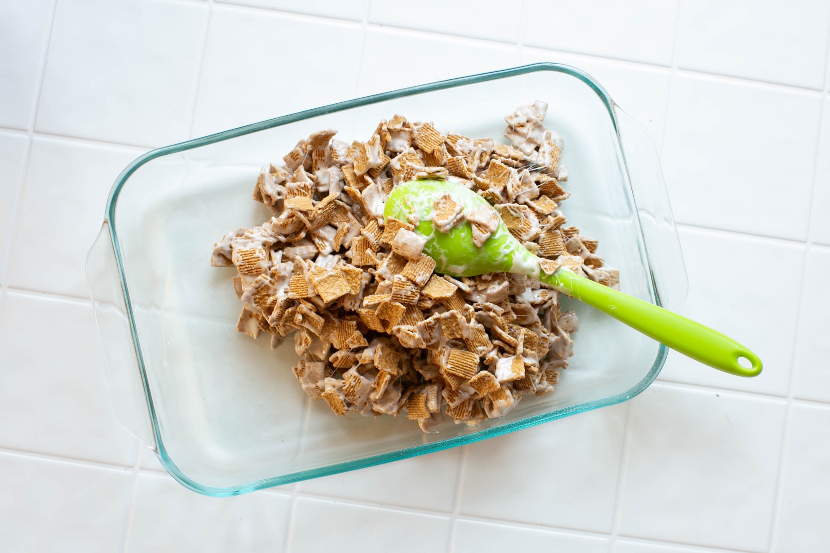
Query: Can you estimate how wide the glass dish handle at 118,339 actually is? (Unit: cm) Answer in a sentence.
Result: A gripper closing on the glass dish handle at 118,339 needs an opening of about 2.1cm.
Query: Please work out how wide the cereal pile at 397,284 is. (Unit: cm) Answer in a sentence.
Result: To fit around the cereal pile at 397,284, the fingers should spread 18.4cm.
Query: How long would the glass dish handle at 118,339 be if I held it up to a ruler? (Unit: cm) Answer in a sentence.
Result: The longest measurement of the glass dish handle at 118,339 is around 16.0cm.
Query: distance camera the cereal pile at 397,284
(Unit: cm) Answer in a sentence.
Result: The distance between the lens and the cereal pile at 397,284 is 42.6cm.
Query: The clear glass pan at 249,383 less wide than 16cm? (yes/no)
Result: No
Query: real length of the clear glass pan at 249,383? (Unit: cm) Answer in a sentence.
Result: Judging from the image, the clear glass pan at 249,383 is about 40.0cm long.
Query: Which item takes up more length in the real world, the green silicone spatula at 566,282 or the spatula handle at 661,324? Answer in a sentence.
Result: Of the two objects, the green silicone spatula at 566,282 and the spatula handle at 661,324, the larger is the green silicone spatula.
